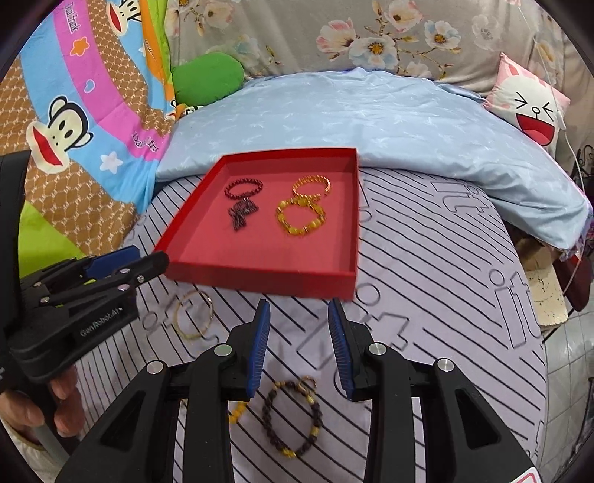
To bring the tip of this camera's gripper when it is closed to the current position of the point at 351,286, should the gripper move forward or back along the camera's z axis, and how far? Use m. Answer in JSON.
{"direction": "forward", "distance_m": 0.070}

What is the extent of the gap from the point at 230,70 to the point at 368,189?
3.071 ft

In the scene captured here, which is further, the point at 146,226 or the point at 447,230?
the point at 146,226

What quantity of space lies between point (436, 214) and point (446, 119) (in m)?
0.40

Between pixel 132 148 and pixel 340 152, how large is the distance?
20.71 inches

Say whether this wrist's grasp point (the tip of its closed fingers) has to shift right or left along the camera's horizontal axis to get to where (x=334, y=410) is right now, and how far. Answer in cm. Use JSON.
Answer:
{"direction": "right", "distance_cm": 3.0}

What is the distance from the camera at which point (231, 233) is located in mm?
314

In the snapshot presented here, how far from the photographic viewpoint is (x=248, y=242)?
0.30m

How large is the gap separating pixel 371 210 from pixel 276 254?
5.62 inches

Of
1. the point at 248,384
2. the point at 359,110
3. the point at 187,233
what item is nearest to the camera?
the point at 248,384

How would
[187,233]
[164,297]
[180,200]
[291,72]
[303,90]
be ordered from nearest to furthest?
[164,297]
[187,233]
[180,200]
[303,90]
[291,72]

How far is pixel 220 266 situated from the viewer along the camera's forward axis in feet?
0.70

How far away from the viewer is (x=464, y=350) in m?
0.17

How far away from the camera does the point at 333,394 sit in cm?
17.2

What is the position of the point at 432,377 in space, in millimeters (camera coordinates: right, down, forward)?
(47, 45, 62)

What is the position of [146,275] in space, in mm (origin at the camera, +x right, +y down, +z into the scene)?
(-106, 17, 134)

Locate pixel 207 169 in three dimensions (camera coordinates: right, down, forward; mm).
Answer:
(-179, -160, 412)

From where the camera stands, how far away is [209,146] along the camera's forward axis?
1.459ft

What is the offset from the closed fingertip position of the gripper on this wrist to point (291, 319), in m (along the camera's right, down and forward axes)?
(-0.008, 0.032, 0.093)

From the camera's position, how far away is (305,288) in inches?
8.55

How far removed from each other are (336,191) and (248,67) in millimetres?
978

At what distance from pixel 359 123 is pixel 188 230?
39.8 cm

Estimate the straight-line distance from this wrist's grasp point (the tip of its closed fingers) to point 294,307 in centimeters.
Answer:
10.4

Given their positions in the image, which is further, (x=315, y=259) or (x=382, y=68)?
(x=382, y=68)

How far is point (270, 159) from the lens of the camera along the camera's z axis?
0.37 metres

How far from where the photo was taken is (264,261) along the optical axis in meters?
0.27

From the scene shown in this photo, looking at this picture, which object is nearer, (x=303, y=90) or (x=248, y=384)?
(x=248, y=384)
